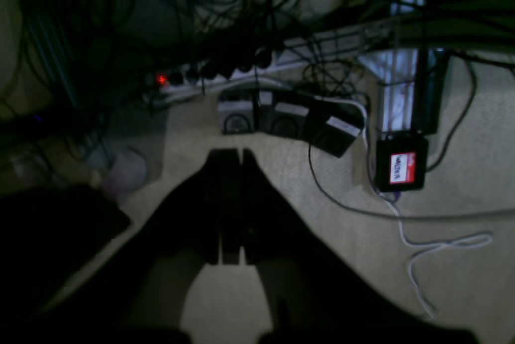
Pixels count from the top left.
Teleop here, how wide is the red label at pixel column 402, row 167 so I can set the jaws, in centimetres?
5.4cm
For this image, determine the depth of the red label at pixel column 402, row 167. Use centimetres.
61.9cm
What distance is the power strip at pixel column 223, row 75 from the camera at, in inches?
24.2in
